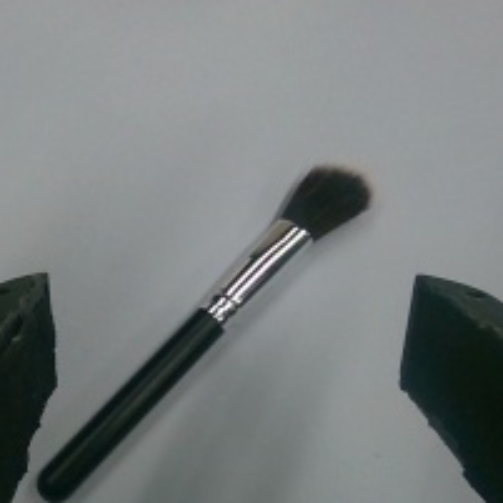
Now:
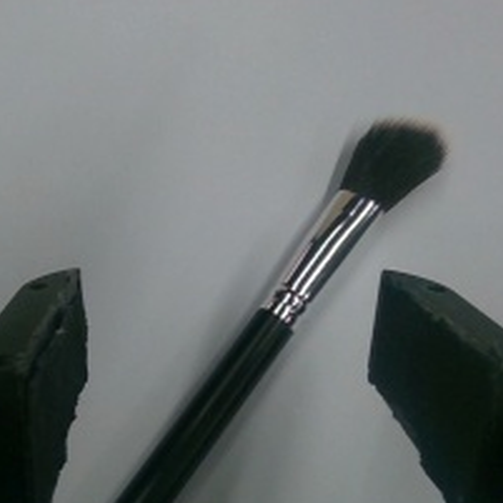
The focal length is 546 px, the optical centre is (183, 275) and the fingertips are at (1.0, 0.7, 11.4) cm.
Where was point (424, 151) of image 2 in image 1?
[351, 191]
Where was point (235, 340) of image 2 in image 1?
[175, 332]
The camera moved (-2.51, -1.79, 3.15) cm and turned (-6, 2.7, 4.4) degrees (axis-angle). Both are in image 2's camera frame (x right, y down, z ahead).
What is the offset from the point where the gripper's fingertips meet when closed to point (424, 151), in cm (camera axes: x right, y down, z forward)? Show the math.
Match in image 1: (351, 191)
Lens distortion: small
With the camera's turn undone = (351, 191) rotated by (6, -2.7, -4.4) degrees = (318, 121)
Shift in x = 318 - 424 = -106 px
Pixels from centre = 318 - 183 = 135 px
Depth = (focal length × move right - pixels from centre × move ahead) / shift = (546 × (-2.51) - 135 × 3.15) / (-106) = (-1370.46 - 425.25) / (-106) = -1795.71 / (-106) = 16.9 cm
Right of the camera = (x - centre x) × depth / focal length = (424 - 183) × 16.9 / 546 = 7.5 cm
Down from the camera = (y - centre y) × depth / focal length = (151 - 275) × 16.9 / 546 = -3.8 cm
Offset = (right, down, depth) - fingertips = (7.5, -3.8, 16.9) - (1.0, 0.7, 11.4) = (6.5, -4.5, 5.5) cm
Is that point where the fingertips would close? no
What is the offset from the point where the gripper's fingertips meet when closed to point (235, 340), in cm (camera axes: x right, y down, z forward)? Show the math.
Match in image 1: (175, 332)
Lens distortion: small
With the camera's turn undone = (175, 332) rotated by (6, -2.7, -4.4) degrees = (152, 276)
Shift in x = 152 - 235 = -83 px
Pixels from centre = 152 - 183 = -31 px
Depth = (focal length × move right - pixels from centre × move ahead) / shift = (546 × (-2.51) - (-31) × 3.15) / (-83) = (-1370.46 - (-97.65)) / (-83) = -1272.81 / (-83) = 15.3 cm
Right of the camera = (x - centre x) × depth / focal length = (235 - 183) × 15.3 / 546 = 1.5 cm
Down from the camera = (y - centre y) × depth / focal length = (340 - 275) × 15.3 / 546 = 1.8 cm
Offset = (right, down, depth) - fingertips = (1.5, 1.8, 15.3) - (1.0, 0.7, 11.4) = (0.5, 1.1, 3.9) cm
Is that point where the fingertips would close? no
